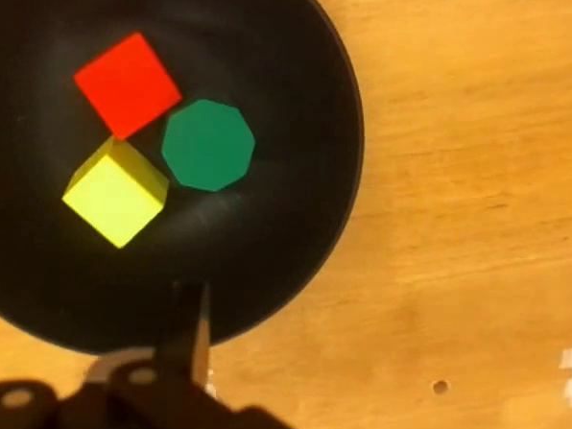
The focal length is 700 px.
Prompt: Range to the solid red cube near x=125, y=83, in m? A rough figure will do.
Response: The solid red cube near x=125, y=83 sits about 0.29 m away.

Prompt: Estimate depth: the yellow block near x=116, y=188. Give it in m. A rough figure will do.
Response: The yellow block near x=116, y=188 sits about 0.28 m away.

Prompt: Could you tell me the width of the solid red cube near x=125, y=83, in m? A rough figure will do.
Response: I'd say 0.03 m.

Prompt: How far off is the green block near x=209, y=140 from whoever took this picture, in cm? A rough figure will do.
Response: Somewhere near 31 cm.

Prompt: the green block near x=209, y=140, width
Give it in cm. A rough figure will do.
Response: About 4 cm, judging by the image.

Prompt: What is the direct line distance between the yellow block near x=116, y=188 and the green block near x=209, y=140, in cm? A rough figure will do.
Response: That's roughly 5 cm.

